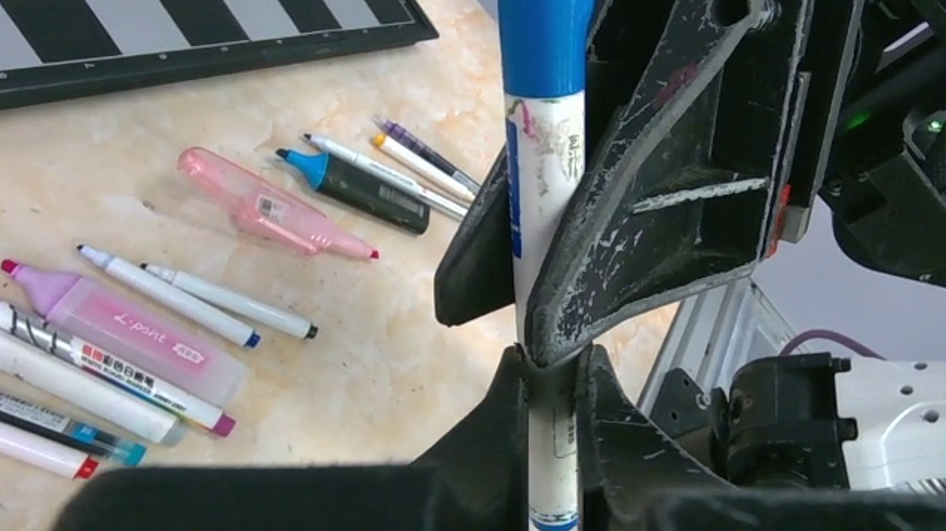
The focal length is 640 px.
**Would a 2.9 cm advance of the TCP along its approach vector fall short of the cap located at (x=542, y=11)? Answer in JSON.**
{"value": false}

